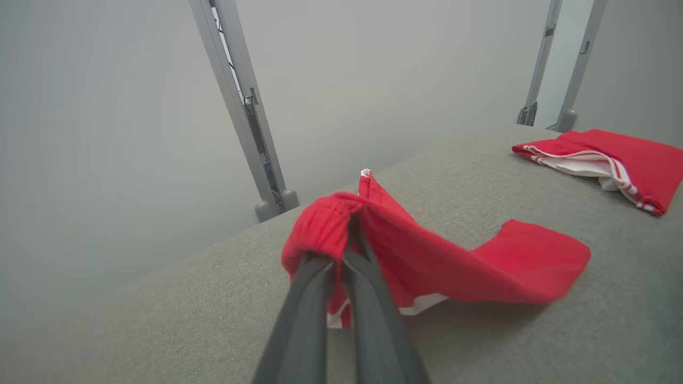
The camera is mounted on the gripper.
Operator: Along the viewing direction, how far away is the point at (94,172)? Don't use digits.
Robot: Forty-six centimetres
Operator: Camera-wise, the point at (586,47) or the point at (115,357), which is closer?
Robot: The point at (115,357)
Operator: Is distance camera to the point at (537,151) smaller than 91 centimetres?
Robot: Yep
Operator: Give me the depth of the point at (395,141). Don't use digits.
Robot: Seventy-eight centimetres
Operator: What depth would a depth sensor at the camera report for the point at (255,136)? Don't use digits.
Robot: Fifty-nine centimetres
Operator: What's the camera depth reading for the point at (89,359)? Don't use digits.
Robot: Twenty-four centimetres
